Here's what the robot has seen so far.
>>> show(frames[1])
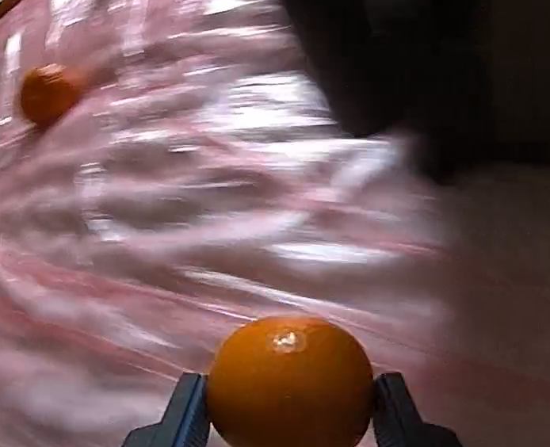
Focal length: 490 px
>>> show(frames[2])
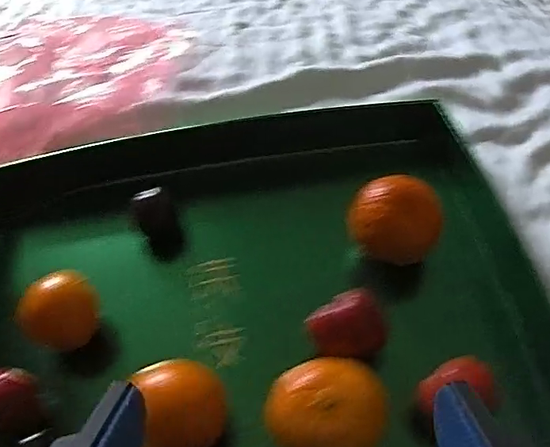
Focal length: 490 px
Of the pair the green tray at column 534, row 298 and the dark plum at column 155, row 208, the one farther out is the dark plum.
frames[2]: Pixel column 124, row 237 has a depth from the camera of 0.269 metres.
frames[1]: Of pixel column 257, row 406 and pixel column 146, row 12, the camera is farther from pixel column 146, row 12.
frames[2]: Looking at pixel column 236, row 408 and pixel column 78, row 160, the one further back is pixel column 78, row 160.
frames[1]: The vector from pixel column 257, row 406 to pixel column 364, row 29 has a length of 0.086 metres.
